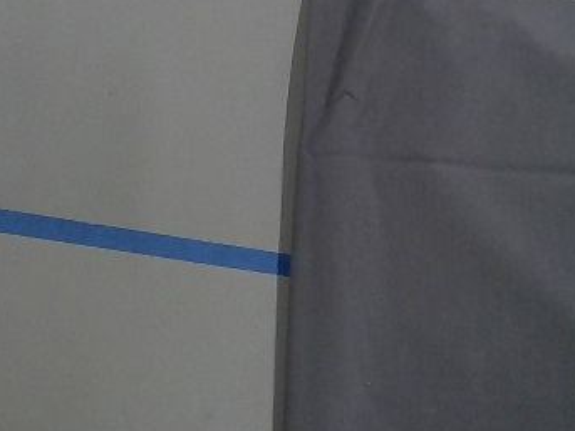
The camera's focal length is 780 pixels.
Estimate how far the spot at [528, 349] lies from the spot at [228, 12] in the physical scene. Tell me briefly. Just about 21.1 centimeters.
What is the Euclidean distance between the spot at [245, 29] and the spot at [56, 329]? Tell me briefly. approx 16.3 centimeters
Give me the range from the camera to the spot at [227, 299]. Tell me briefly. Roughly 34.4 centimeters from the viewpoint.
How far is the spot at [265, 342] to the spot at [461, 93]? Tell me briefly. 15.5 centimeters or so.
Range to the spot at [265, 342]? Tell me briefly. Looks like 34.2 centimeters.
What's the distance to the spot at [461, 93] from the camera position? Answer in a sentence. That's 38.2 centimeters.
